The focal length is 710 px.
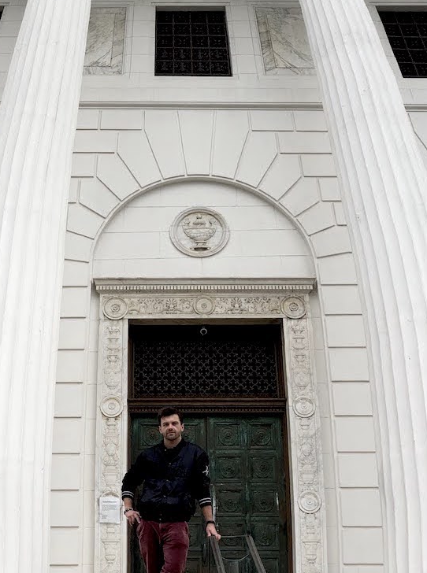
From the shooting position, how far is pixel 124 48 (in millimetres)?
10241

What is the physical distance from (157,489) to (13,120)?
389cm

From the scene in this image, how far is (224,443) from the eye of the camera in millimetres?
8534

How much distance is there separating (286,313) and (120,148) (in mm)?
3123

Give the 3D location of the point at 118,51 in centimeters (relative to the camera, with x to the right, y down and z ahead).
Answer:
(-141, -350, 1022)

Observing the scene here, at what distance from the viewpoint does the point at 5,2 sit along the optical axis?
10.7m

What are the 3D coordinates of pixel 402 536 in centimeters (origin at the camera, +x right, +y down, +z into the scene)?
(141, 186, 558)

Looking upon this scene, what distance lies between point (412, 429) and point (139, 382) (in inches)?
151

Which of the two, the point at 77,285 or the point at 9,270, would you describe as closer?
the point at 9,270

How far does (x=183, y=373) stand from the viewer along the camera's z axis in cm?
881

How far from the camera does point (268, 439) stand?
856cm

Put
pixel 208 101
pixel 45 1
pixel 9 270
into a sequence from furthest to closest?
pixel 208 101 > pixel 45 1 > pixel 9 270

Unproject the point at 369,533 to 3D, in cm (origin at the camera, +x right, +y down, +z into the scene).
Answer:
(162, 257, 779)

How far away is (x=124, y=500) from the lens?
17.1 feet

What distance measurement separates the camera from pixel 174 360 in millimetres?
8851

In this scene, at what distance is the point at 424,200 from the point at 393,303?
110 centimetres

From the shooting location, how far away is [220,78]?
9.95 metres

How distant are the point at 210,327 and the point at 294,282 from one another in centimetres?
118

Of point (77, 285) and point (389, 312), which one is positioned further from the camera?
point (77, 285)

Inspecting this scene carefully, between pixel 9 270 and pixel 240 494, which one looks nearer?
pixel 9 270

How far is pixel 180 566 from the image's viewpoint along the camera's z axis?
5.03m

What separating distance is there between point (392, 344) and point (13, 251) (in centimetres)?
339

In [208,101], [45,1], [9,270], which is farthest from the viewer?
[208,101]
